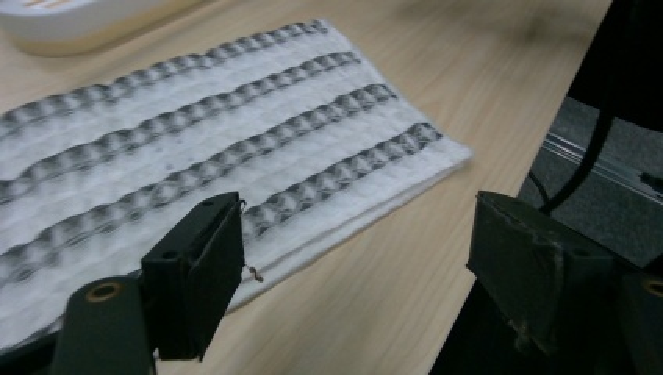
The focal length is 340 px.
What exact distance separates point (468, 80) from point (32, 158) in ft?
0.80

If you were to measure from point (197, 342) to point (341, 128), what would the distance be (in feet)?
0.45

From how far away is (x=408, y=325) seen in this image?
0.426 ft

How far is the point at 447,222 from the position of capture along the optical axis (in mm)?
158

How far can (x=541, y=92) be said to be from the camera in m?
0.22

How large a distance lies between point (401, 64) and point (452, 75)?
0.04 meters

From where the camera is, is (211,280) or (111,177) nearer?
(211,280)

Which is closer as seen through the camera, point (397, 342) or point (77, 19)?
point (397, 342)

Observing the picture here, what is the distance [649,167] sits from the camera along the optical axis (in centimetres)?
110.6

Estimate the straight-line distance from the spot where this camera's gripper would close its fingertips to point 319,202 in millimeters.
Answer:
46

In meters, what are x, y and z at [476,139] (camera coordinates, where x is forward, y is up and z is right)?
(0.192, 0.027, 0.082)

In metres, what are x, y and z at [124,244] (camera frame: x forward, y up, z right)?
(0.136, -0.023, -0.083)

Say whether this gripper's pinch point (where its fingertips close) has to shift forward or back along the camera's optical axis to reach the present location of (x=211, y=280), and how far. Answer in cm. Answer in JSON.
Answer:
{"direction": "back", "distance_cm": 3.6}

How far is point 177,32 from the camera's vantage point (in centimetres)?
22.1

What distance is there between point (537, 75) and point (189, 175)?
23.3cm

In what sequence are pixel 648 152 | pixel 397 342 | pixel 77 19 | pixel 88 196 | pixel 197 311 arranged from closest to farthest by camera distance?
pixel 197 311 < pixel 397 342 < pixel 88 196 < pixel 77 19 < pixel 648 152

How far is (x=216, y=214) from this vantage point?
8.7 centimetres

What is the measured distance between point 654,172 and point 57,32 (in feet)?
4.93

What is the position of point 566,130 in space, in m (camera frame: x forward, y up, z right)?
(1.163, 0.198, 0.812)

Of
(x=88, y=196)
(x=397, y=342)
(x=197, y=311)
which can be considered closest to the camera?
(x=197, y=311)

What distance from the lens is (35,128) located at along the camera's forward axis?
164 mm

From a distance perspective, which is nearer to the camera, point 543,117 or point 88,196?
point 88,196

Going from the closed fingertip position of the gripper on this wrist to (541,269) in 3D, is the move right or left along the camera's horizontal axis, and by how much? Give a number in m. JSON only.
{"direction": "right", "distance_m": 0.033}

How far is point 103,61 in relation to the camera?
0.649ft

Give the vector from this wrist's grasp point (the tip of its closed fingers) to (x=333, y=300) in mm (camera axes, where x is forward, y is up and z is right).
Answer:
(19, -37, -9)

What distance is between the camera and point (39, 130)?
164mm

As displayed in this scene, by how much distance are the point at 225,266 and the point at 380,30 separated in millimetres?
219
